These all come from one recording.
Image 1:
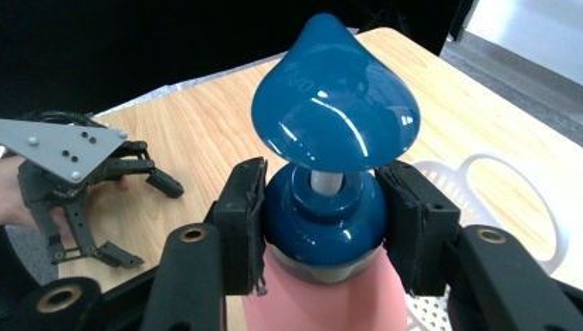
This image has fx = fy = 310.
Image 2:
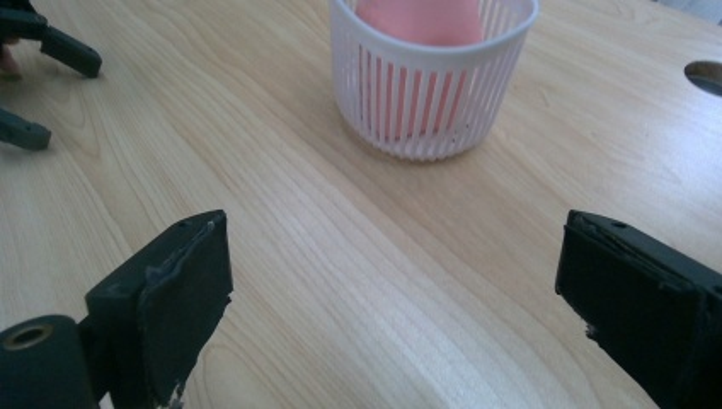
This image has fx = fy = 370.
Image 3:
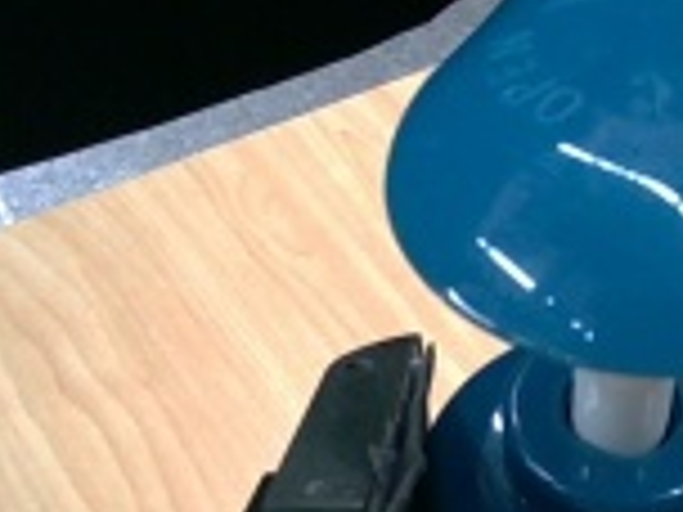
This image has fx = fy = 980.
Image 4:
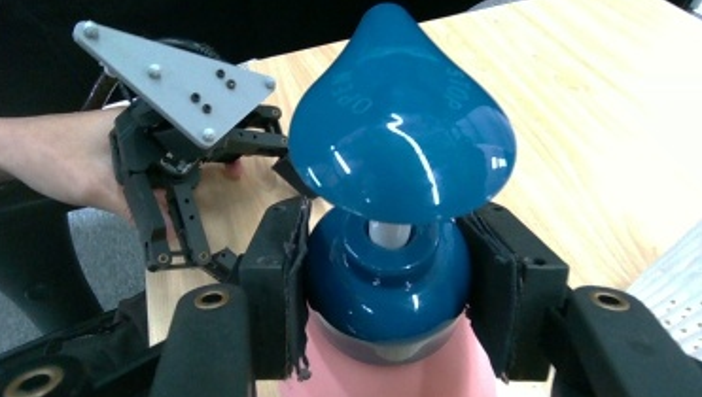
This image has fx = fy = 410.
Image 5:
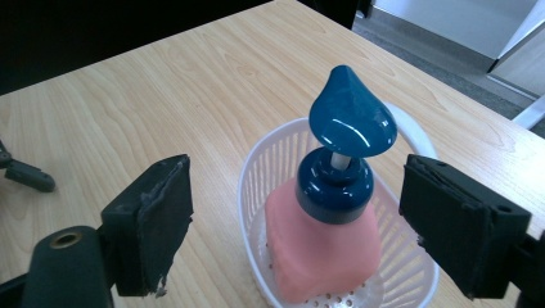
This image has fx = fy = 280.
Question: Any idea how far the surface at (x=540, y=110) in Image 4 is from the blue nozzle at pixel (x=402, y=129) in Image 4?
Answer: about 36.4 centimetres

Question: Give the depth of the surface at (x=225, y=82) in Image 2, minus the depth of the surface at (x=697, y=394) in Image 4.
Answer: 26.0 centimetres

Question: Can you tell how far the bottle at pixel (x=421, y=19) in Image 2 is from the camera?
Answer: about 19.2 centimetres

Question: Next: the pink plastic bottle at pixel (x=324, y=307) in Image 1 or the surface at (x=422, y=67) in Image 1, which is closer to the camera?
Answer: the pink plastic bottle at pixel (x=324, y=307) in Image 1

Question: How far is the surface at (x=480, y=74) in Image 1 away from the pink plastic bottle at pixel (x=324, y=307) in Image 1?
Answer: about 179.9 centimetres

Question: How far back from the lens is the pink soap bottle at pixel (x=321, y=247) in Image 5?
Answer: about 14.6 centimetres

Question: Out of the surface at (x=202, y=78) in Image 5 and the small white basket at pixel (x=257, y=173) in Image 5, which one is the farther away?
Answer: the surface at (x=202, y=78) in Image 5

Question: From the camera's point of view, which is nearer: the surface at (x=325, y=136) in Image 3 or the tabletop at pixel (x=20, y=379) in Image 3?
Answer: the tabletop at pixel (x=20, y=379) in Image 3

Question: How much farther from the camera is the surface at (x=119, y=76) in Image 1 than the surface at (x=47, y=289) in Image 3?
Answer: 67.1 centimetres

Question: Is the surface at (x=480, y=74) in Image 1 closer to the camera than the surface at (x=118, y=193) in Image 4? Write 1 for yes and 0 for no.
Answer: 0

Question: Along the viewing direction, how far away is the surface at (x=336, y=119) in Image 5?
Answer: about 10.4 centimetres

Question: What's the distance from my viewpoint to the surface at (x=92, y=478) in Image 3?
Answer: about 40.6 centimetres

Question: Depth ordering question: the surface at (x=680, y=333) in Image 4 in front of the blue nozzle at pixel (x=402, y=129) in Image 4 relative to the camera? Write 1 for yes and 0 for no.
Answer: 0

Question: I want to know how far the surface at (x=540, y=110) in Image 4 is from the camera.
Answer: about 37.2 centimetres

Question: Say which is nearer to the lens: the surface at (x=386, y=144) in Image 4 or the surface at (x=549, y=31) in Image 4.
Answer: the surface at (x=386, y=144) in Image 4

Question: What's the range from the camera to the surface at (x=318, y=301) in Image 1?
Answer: about 8.5 centimetres

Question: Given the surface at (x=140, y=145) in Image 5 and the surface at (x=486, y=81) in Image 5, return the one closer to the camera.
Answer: the surface at (x=140, y=145) in Image 5

